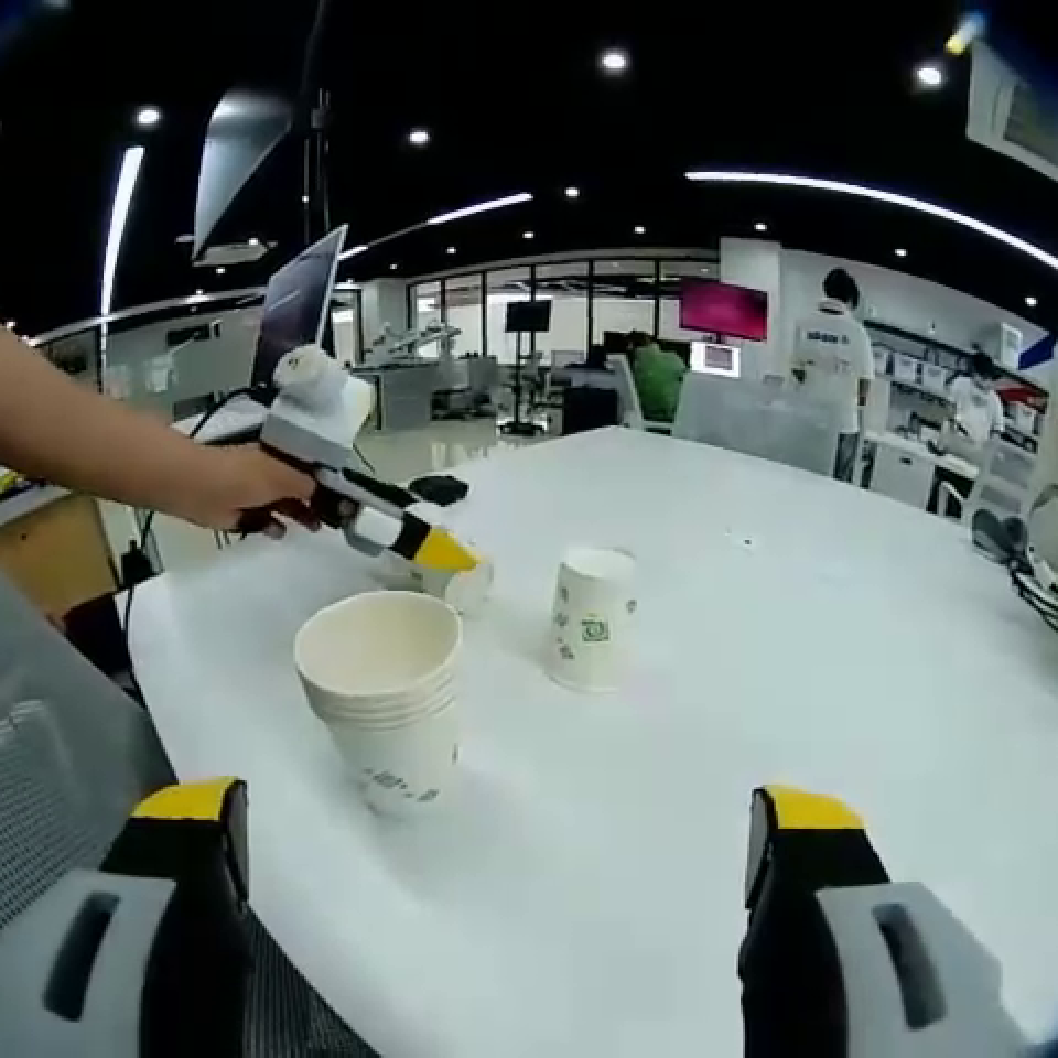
Operator: If I'm looking through this camera, how far away is the held cup at column 457, row 585 (cm)? Round it.
Robot: The held cup at column 457, row 585 is at a depth of 38cm.
Operator: Check whether the width of the upside-down cup at column 594, row 618 is under 3cm.
Robot: no
Operator: Length of the upside-down cup at column 594, row 618 (cm)? Round it.
Robot: The true length of the upside-down cup at column 594, row 618, not its pixel size, is 10cm.
Operator: What distance separates the upside-down cup at column 594, row 618 from the table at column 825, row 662 (cm)? Round it.
Robot: The straight-line distance between the upside-down cup at column 594, row 618 and the table is 23cm.
